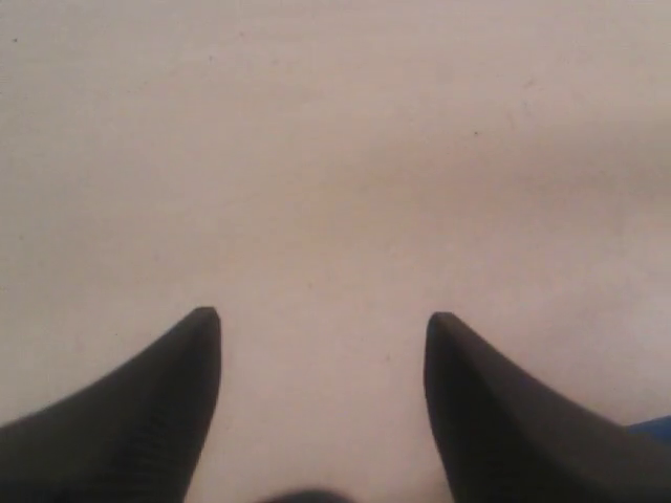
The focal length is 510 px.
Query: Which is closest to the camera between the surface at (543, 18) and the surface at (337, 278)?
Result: The surface at (337, 278) is closer to the camera.
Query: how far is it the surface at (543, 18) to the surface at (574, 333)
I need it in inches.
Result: My estimate is 9.2 inches.
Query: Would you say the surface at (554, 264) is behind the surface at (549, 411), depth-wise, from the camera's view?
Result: Yes
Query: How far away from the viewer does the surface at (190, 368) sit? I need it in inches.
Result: Somewhere near 3.7 inches.
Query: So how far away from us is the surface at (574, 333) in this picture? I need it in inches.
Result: Depth: 8.9 inches.
